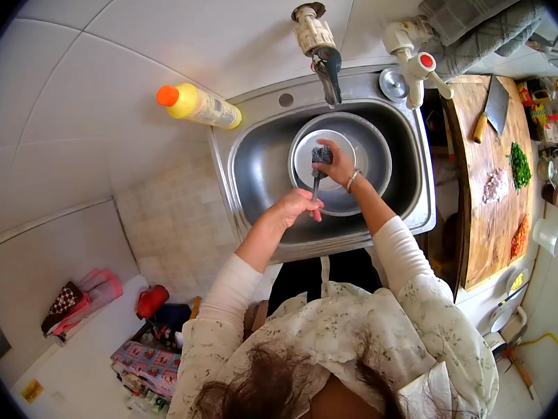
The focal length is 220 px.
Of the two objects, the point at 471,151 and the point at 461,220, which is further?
the point at 461,220

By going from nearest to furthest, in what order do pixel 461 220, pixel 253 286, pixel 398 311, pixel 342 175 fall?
pixel 398 311
pixel 253 286
pixel 342 175
pixel 461 220

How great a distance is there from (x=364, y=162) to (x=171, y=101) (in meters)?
0.48

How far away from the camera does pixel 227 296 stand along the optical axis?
0.35m

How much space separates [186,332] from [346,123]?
0.56m

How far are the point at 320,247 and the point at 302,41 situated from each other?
0.42 meters

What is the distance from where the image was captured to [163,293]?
4.964 feet

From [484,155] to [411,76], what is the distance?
0.47 metres

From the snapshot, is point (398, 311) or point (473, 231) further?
point (473, 231)

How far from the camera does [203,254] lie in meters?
1.48

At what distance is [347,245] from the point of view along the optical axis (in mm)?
482

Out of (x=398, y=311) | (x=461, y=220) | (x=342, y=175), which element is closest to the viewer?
(x=398, y=311)

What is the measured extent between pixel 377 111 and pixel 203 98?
1.198 ft

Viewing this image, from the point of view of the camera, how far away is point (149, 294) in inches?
52.41

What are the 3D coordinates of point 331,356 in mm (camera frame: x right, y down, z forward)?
(57, 163, 193)

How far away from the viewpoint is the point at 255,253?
1.256 ft

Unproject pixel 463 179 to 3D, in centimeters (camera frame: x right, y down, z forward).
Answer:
(52.0, -8.4, 44.0)

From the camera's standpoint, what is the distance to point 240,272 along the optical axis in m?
0.36

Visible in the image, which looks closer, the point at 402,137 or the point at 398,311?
the point at 398,311

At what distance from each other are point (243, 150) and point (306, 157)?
0.518 feet

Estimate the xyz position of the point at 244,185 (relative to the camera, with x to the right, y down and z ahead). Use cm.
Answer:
(-8.9, -6.2, 54.8)

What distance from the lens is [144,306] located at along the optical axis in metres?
1.25

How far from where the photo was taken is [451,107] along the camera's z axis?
1.261 ft
